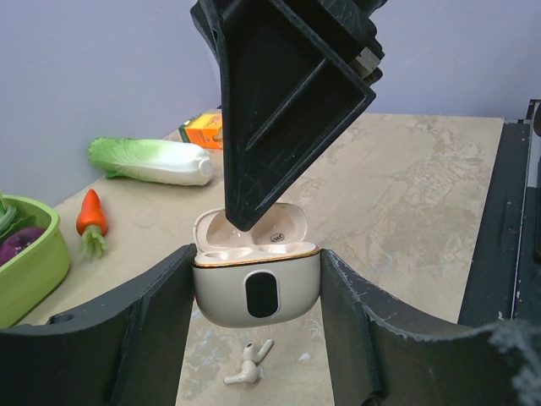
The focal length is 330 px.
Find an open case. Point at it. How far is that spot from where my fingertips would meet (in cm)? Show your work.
Where the fingertips would meet: pixel (257, 260), depth ≈ 14.8 cm
Open case: pixel (226, 298), depth ≈ 12.7 cm
Forward = object depth - fingertip depth = 12.7 - 14.8 = -2.1 cm
Right of the fingertips ≈ -1.1 cm
Down from the fingertips ≈ 1.1 cm
Total distance = √(forward² + right² + down²) = √((-2.1)² + (-1.1)² + 1.1²) = 2.6 cm
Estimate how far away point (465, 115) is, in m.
0.629
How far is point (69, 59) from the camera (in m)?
0.619
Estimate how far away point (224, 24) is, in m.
0.123
